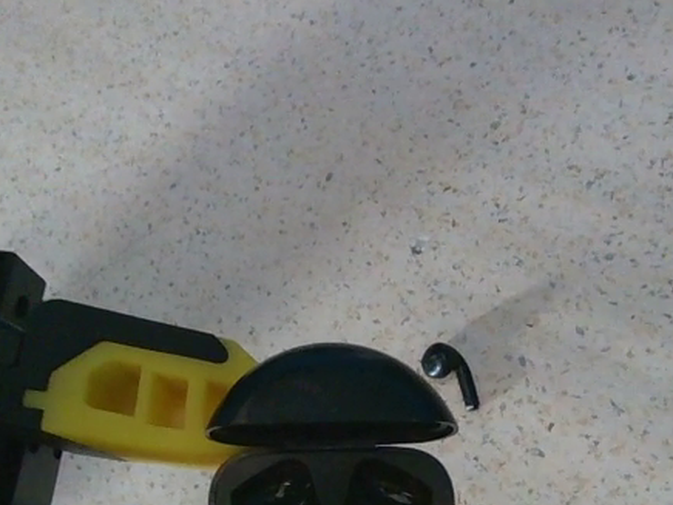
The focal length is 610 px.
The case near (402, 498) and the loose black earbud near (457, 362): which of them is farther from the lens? The loose black earbud
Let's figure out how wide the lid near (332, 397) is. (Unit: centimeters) Approximately 2.0 cm
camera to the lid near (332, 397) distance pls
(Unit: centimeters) Approximately 10.8 cm
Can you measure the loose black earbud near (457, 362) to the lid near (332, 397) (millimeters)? Approximately 162 mm
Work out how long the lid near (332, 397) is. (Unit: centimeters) Approximately 3.9 cm
